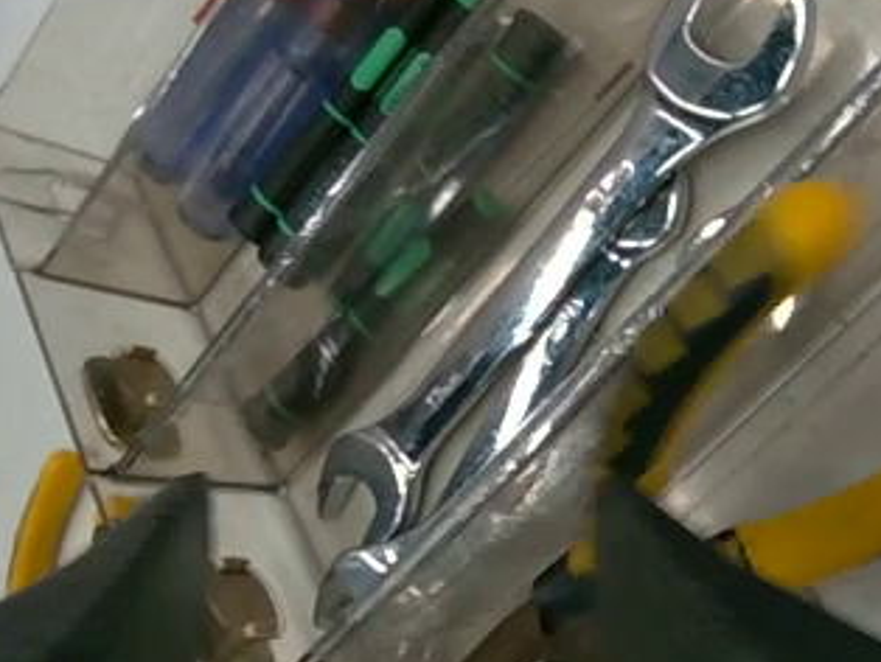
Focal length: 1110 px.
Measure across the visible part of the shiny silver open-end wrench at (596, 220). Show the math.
True span ≈ 14.3 cm
Edge pixels: (373, 516), (719, 59)
Span in the image = √((719 - 373)² + (516 - 59)²) = 573 px
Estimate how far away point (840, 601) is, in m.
0.22
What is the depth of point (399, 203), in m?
0.28
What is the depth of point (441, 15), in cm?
31.1
